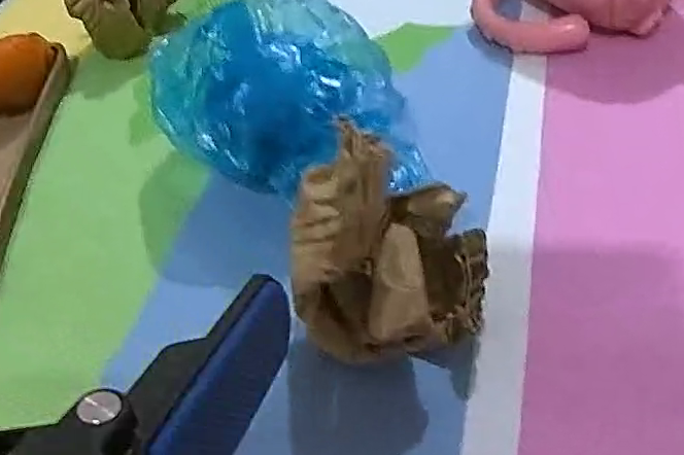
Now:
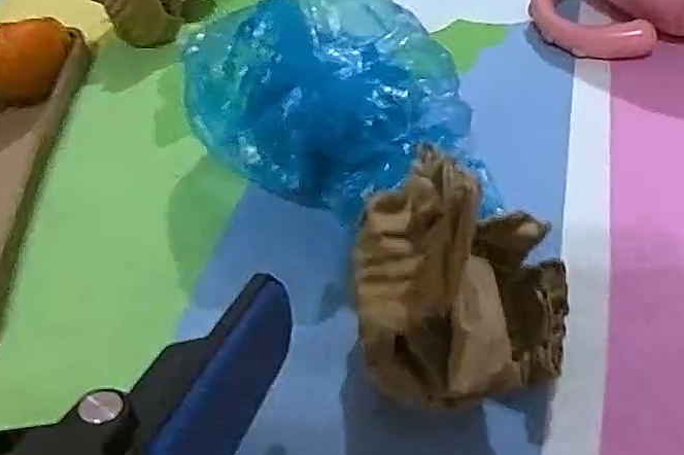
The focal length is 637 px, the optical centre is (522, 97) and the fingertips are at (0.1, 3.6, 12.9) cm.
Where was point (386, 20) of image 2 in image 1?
[324, 20]
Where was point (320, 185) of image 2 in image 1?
[269, 169]
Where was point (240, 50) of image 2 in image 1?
[197, 52]
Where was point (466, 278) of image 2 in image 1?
[388, 240]
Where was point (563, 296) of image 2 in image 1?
[484, 262]
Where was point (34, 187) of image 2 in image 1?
[21, 186]
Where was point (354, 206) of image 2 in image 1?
[296, 184]
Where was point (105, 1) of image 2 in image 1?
[84, 17]
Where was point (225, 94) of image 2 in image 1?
[185, 91]
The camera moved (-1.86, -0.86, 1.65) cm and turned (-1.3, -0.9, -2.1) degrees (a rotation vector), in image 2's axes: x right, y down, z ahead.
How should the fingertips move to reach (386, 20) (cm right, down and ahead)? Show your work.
Same point in image 1: (324, 20)
Lens distortion: too large to triangulate
Depth ~ 16.3 cm
Right of the camera = (x - centre x) * depth / focal length = (386 - 522) * 16.3 / 637 = -3.5 cm
Down from the camera = (y - centre y) * depth / focal length = (20 - 97) * 16.3 / 637 = -2.0 cm
From the fingertips = (right, down, depth) - fingertips = (-3.5, -2.0, 16.3) - (0.1, 3.6, 12.9) = (-3.6, -5.6, 3.4) cm
Would closing now pinch that exact spot? no
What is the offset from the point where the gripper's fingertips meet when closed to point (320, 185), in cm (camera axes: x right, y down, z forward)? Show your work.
Same point in image 1: (269, 169)
Lens distortion: too large to triangulate
Depth ~ 15.5 cm
Right of the camera ~ -5.1 cm
Down from the camera ~ 2.3 cm
From the fingertips = (right, down, depth) - fingertips = (-5.1, 2.3, 15.5) - (0.1, 3.6, 12.9) = (-5.2, -1.3, 2.6) cm
Would closing now pinch that exact spot? no
